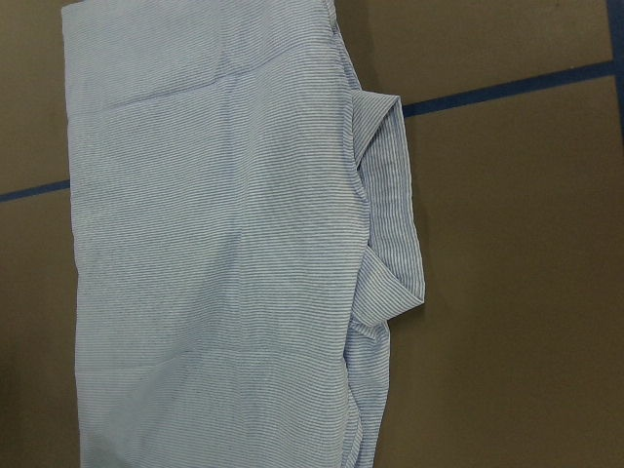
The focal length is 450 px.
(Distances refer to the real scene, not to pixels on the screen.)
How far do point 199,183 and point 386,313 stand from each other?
0.718 ft

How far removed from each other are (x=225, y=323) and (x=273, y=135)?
0.178 meters

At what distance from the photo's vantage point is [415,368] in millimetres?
349

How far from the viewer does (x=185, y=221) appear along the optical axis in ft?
1.450

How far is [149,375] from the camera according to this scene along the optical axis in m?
0.453

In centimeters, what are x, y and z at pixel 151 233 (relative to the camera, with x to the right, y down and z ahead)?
(-16.6, 0.1, 46.2)

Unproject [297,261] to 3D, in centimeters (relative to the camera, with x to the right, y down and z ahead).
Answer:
(-1.3, 2.5, 37.8)

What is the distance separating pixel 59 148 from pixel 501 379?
1.728 feet

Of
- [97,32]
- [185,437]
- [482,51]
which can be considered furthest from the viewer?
[97,32]

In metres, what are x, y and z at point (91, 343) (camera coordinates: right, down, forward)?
(-0.243, 0.122, 0.493)

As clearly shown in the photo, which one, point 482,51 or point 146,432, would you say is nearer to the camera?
point 482,51

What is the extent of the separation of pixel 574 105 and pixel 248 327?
0.311 m

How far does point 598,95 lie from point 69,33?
0.551 metres

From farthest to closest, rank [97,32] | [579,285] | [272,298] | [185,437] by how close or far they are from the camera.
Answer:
[97,32] > [185,437] > [272,298] > [579,285]

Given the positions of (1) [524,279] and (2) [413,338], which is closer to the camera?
(1) [524,279]

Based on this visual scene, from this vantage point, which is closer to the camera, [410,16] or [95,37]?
[410,16]

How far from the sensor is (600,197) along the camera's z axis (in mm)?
300

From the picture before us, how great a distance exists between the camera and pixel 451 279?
0.339 metres

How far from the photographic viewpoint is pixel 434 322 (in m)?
0.344

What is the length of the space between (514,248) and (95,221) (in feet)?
1.387

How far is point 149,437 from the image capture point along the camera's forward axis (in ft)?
1.481

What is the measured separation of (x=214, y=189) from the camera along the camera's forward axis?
42.7 centimetres

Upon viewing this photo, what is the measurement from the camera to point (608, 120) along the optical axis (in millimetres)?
299
